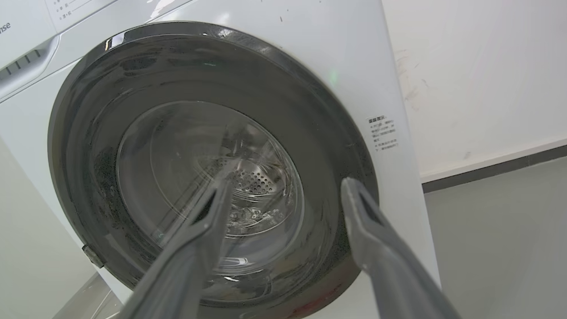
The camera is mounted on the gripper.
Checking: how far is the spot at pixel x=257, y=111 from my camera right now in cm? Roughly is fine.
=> 35
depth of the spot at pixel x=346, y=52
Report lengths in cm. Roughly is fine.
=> 34
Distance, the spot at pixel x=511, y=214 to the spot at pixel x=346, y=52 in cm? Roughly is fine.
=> 78
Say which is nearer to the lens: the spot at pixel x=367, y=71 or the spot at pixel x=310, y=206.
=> spot at pixel x=367, y=71
